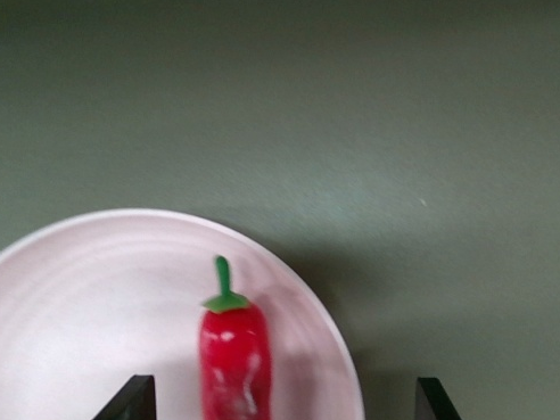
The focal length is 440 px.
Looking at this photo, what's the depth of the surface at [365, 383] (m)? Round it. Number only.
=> 0.21
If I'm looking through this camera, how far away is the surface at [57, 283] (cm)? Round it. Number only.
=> 21
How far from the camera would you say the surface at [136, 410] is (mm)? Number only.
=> 136
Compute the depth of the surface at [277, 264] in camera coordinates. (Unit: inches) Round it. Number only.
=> 8
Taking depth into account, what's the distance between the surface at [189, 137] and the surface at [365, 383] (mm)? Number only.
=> 149
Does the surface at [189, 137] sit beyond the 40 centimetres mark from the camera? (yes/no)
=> No
